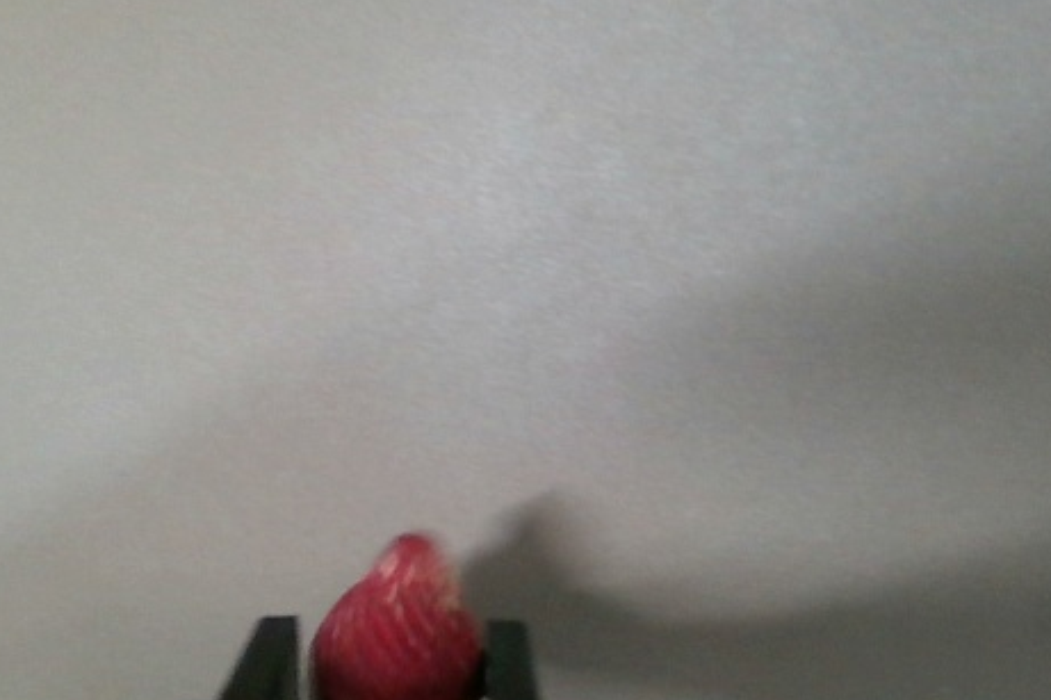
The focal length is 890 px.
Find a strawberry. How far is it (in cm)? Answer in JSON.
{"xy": [397, 644], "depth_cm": 13.7}
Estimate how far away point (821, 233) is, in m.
0.146
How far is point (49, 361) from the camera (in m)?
0.224
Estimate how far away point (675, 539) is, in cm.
16.3
